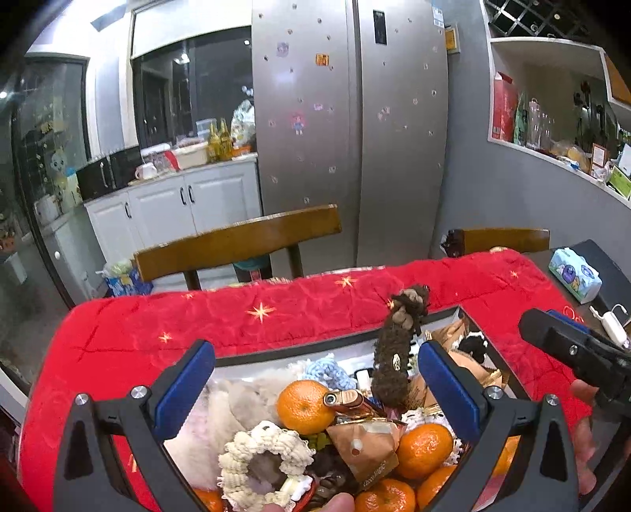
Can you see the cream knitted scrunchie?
Yep

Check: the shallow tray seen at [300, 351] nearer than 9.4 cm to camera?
Nope

